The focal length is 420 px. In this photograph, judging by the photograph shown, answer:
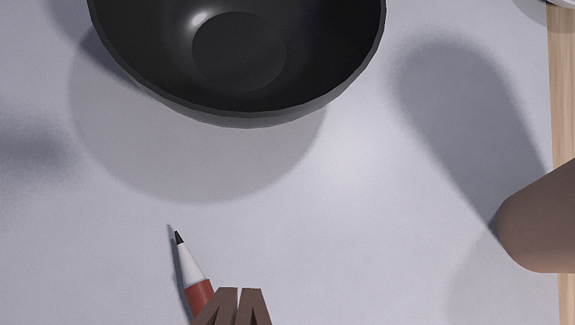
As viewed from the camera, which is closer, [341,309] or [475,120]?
[341,309]

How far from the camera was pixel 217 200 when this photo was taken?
0.768 ft

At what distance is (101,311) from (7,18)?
0.186 meters

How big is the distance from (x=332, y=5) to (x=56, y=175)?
18.9 cm

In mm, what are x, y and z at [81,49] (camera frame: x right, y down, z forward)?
(-125, -69, 254)

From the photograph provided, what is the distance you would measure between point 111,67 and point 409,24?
0.668 feet

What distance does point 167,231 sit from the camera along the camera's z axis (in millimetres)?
224

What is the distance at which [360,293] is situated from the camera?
0.748ft

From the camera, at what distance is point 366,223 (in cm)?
24.2

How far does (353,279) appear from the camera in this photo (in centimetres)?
23.0

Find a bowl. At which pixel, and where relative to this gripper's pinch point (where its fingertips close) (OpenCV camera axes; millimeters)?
[241,53], offset (-17, -108, 158)

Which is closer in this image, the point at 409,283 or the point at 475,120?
the point at 409,283

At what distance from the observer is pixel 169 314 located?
0.211m

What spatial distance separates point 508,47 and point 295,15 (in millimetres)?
159

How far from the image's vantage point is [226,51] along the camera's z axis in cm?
26.3

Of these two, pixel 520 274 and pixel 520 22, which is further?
pixel 520 22

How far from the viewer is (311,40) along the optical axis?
0.879 ft

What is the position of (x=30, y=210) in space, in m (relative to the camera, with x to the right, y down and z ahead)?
(-0.135, 0.025, 0.218)
